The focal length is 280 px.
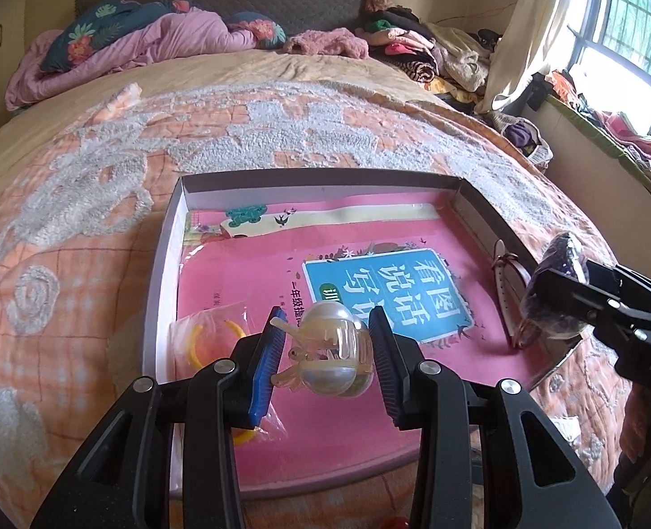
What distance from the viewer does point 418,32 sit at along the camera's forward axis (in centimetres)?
114.9

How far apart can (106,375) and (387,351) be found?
6.74 inches

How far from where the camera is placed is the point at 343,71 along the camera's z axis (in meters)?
0.798

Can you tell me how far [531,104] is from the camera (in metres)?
1.224

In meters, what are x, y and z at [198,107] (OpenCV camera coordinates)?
(-0.233, -0.284, 0.407)

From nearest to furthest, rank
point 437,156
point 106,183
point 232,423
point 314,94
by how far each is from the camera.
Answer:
point 232,423
point 106,183
point 437,156
point 314,94

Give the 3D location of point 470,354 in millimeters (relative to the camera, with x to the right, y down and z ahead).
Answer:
(107, 68, 178)

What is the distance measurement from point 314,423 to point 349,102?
589mm

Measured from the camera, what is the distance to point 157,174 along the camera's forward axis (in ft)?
0.842

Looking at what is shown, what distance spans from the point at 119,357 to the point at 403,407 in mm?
171

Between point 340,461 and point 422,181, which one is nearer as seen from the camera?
point 340,461

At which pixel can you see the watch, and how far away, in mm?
[510,286], 214 mm

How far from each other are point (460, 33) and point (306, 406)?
2.137 meters

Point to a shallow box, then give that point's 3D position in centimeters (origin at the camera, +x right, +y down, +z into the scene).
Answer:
[167,250], at (-10.7, -0.8, 16.6)

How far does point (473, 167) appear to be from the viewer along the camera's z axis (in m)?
0.410

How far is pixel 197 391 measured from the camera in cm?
6.6

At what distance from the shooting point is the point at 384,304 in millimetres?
193

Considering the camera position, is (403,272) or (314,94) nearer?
(403,272)

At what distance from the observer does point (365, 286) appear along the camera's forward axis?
0.661 ft

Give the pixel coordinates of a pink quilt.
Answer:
(147, 39)

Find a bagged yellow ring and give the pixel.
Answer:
(214, 335)
